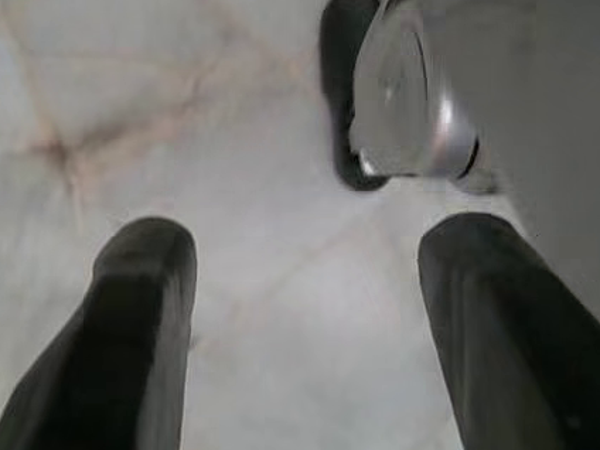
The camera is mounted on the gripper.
the point at <55, 245> camera distance (centimeters)	61.0
the point at <419, 406> depth value (centimeters)	68.7
the point at <423, 167> depth (centimeters)	26.9
the point at <321, 149> z-depth (centimeters)	58.2
the point at <261, 44> camera depth (centimeters)	55.1
direct distance the point at <423, 167>–the point at <293, 327> (centimeters)	40.3
the point at <293, 327> z distance from camera (centimeters)	64.1
